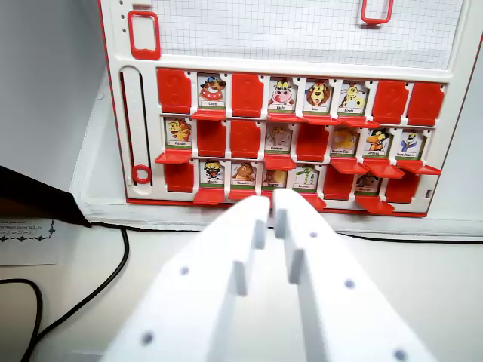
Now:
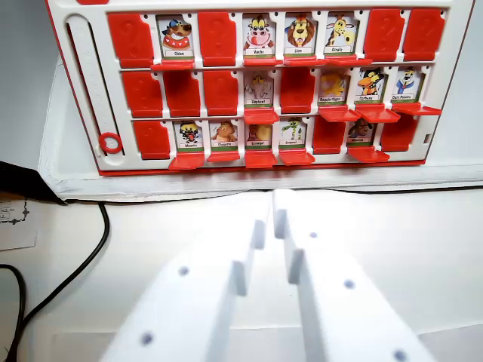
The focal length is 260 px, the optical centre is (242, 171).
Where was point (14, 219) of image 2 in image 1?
[40, 236]
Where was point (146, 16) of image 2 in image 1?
[189, 73]
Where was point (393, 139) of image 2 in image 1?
[397, 191]
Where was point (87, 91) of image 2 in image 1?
[129, 129]
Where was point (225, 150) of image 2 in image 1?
[243, 188]
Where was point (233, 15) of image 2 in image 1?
[262, 77]
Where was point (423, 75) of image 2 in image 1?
[425, 137]
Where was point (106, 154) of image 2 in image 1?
[135, 184]
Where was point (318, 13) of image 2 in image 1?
[334, 80]
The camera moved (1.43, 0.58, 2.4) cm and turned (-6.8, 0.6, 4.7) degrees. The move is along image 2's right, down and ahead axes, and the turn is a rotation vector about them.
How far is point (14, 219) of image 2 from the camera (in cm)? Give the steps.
Same point in image 1: (40, 236)
Lens distortion: small
Without the rotation = (40, 236) rotated by (6.8, -0.6, -4.7) degrees = (46, 220)
Shift in x = 46 - 14 = 32 px
Pixels from centre = 46 - 242 = -196 px
Depth = (focal length * move right - pixels from centre * move ahead) / shift = (260 * 1.43 - (-196) * 2.4) / 32 = (371.8 - (-470.4)) / 32 = 842.2 / 32 = 26.3 cm
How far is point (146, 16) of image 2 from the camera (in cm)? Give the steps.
Same point in image 1: (189, 73)
Lens distortion: small
Without the rotation = (189, 73) rotated by (6.8, -0.6, -4.7) degrees = (174, 41)
Shift in x = 174 - 146 = 28 px
Pixels from centre = 174 - 242 = -68 px
Depth = (focal length * move right - pixels from centre * move ahead) / shift = (260 * 1.43 - (-68) * 2.4) / 28 = (371.8 - (-163.2)) / 28 = 535 / 28 = 19.1 cm
